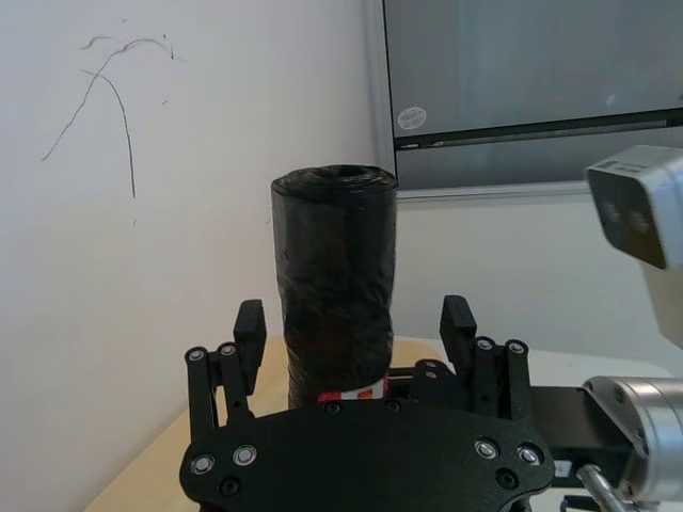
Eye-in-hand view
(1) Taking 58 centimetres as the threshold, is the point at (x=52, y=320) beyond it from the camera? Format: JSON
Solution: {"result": false}
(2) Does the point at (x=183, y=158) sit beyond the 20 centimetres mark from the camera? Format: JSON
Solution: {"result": true}
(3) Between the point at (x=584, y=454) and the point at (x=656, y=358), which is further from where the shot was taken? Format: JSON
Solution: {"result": "point at (x=656, y=358)"}
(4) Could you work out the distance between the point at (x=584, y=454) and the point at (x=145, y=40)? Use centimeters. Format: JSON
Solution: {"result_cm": 46.0}
